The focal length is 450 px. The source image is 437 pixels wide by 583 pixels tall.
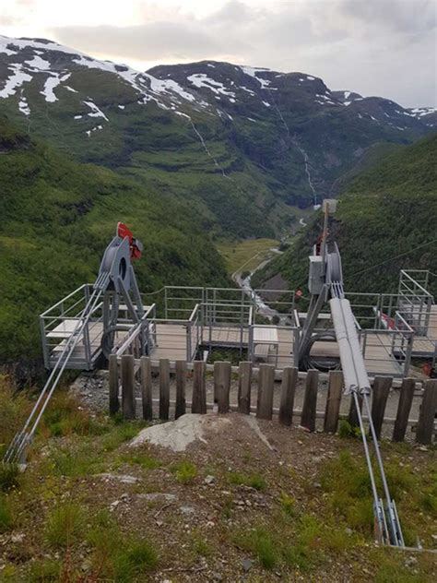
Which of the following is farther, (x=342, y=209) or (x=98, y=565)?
(x=342, y=209)

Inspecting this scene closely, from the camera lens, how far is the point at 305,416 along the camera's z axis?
10.1 metres

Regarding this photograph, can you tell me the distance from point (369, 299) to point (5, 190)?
3630 cm

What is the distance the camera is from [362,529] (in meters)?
6.60

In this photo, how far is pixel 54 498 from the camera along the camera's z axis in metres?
6.18

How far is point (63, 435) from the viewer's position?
947 centimetres

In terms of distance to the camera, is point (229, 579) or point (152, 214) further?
point (152, 214)

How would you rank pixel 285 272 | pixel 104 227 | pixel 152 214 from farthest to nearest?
1. pixel 285 272
2. pixel 152 214
3. pixel 104 227

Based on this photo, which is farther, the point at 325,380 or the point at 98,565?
the point at 325,380

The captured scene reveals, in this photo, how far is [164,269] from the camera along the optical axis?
3753cm

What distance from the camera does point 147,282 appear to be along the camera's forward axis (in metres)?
34.3

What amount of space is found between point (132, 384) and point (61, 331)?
418cm

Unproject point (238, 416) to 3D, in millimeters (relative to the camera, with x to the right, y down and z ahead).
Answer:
(436, 2747, 9836)

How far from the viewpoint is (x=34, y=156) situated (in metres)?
38.7

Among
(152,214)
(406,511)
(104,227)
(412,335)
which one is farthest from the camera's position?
(152,214)

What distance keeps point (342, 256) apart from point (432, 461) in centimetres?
4970

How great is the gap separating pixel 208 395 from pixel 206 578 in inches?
300

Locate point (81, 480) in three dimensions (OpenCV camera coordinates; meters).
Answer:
(-2.08, 2.86, 6.79)

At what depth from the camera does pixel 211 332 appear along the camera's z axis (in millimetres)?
16156

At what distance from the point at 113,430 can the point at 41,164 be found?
3420cm

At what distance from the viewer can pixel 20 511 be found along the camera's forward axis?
5848 mm

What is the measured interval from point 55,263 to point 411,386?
877 inches

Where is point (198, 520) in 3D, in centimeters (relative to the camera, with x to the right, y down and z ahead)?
(-26, 304, 593)
